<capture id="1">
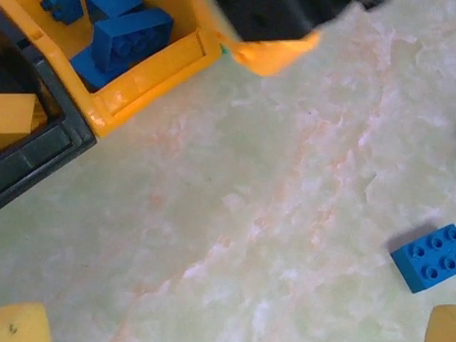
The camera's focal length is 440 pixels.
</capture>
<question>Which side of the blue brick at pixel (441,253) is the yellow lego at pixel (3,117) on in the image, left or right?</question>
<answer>Left.</answer>
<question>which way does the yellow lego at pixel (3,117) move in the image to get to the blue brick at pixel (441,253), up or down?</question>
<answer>Down.</answer>
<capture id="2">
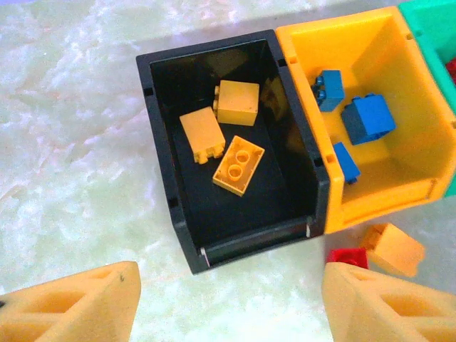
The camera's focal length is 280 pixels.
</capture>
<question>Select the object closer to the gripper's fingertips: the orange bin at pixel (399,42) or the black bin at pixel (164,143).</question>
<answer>The black bin.</answer>
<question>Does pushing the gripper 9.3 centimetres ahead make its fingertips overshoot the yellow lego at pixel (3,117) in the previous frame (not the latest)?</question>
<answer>Nope.</answer>
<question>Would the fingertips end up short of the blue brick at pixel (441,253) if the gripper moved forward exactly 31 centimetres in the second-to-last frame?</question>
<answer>Nope.</answer>
